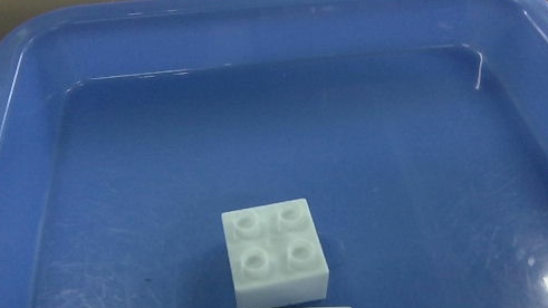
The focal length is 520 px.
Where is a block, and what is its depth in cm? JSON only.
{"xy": [277, 260], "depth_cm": 17.9}
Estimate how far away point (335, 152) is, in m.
0.24
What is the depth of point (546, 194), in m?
0.22
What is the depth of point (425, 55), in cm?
27.9
